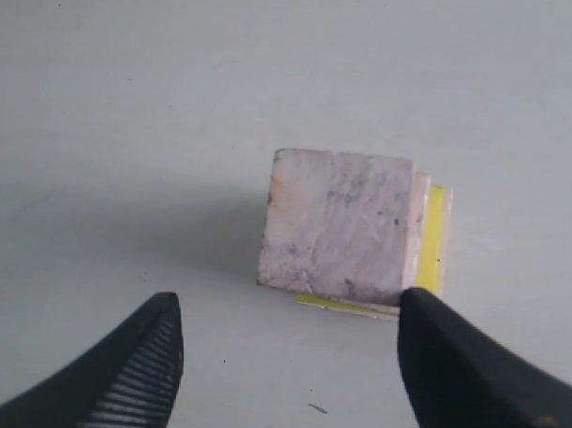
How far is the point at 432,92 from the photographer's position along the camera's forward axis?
353mm

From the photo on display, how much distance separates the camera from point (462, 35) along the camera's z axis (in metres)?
0.35

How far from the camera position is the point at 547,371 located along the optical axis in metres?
0.31

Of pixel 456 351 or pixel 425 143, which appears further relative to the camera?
pixel 425 143

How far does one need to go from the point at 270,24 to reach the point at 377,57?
0.10m

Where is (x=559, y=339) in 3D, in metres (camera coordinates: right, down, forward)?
(0.179, 0.082, 0.309)

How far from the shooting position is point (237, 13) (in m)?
0.40

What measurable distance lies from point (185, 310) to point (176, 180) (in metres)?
0.11

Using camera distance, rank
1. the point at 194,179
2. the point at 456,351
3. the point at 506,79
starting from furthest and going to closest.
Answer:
1. the point at 194,179
2. the point at 506,79
3. the point at 456,351

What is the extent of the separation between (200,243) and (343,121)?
151 millimetres

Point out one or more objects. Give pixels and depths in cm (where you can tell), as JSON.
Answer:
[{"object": "smallest cube", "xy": [337, 224]}, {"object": "yellow strip", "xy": [434, 236], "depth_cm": 20.6}]

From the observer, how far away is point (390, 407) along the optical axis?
1.071 ft

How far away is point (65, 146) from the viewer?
1.372ft

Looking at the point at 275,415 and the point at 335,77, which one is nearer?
the point at 275,415

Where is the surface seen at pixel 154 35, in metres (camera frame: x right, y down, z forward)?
(-0.120, -0.164, 0.417)

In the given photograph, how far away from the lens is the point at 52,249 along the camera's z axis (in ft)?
1.33

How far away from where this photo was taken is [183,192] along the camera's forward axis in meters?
0.39

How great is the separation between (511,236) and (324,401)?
175 millimetres
